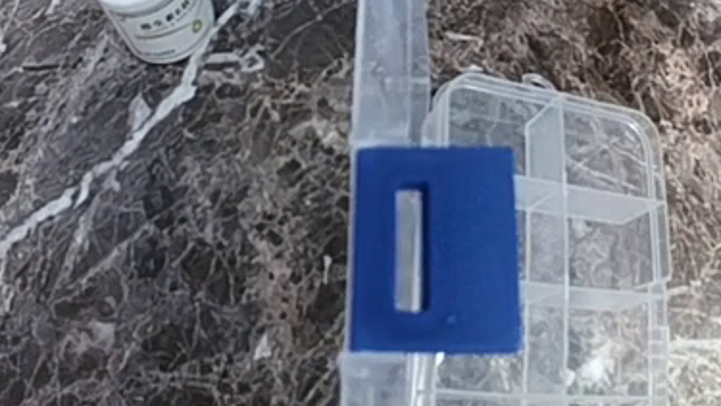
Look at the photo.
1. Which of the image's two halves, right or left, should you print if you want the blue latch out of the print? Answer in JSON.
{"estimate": "left"}
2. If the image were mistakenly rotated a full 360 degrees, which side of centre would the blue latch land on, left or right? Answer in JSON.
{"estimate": "right"}
